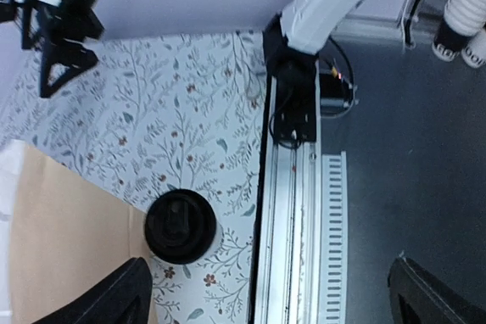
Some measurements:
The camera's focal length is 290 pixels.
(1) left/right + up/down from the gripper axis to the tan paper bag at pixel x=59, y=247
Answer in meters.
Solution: left 0.192 m, down 0.095 m
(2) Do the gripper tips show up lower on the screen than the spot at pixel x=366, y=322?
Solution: no
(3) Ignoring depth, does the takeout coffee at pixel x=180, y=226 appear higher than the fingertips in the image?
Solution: yes
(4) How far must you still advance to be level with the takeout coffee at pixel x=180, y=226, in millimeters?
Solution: 159 mm
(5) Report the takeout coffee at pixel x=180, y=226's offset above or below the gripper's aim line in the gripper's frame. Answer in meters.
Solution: down 0.133 m
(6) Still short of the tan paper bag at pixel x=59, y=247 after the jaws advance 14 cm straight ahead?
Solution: no
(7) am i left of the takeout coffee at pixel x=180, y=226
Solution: no
